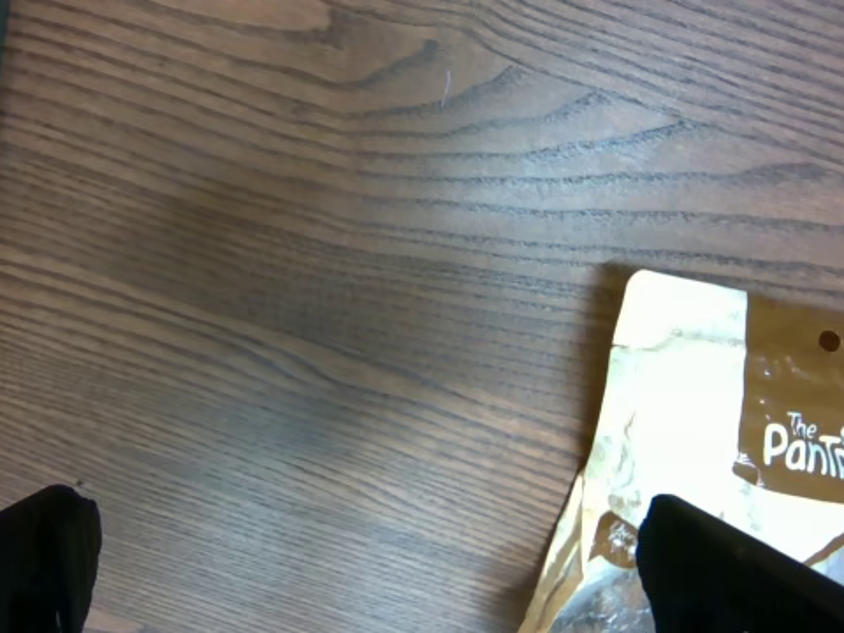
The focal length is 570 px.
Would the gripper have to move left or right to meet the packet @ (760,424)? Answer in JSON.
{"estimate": "right"}
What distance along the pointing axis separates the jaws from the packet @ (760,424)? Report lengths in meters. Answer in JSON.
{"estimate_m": 0.085}
